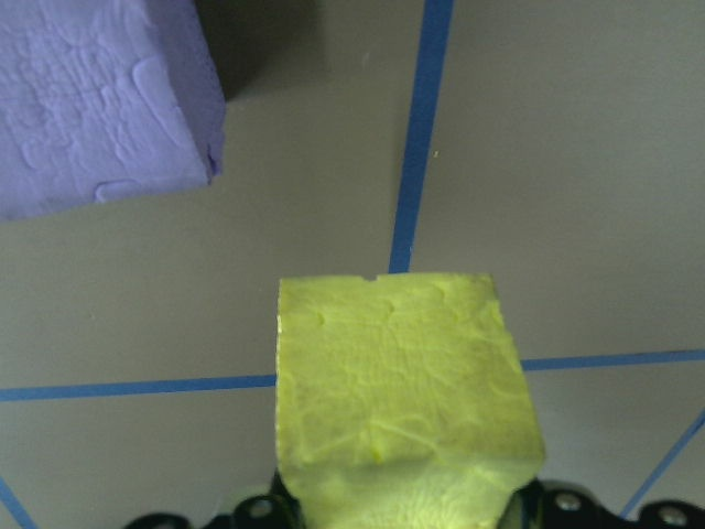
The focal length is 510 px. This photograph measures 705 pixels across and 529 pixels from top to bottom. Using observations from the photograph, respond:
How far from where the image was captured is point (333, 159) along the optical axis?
20.3cm

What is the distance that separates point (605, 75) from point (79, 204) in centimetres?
18.7

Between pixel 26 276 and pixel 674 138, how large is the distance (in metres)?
0.285

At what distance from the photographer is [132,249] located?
21.9 cm

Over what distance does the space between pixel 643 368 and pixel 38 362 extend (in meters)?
0.346

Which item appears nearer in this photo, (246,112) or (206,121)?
(206,121)

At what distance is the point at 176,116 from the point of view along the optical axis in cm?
12.6

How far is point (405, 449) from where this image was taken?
0.338 ft

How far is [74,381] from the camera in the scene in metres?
0.268

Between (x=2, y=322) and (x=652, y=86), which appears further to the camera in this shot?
(x=2, y=322)

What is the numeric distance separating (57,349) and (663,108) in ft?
0.970

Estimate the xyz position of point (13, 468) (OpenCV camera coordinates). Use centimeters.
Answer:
(-21.1, 12.6, 31.1)

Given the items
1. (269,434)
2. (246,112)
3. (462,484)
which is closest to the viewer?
(462,484)

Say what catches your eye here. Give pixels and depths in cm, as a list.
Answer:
- yellow block (403, 387): 11.3 cm
- purple block (100, 100): 12.2 cm

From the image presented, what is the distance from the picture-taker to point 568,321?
11.09 inches

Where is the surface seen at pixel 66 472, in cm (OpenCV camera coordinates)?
(-18.3, 13.1, 31.9)

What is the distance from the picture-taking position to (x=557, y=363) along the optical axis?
30.5 centimetres

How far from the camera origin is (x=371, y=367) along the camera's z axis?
4.58 inches
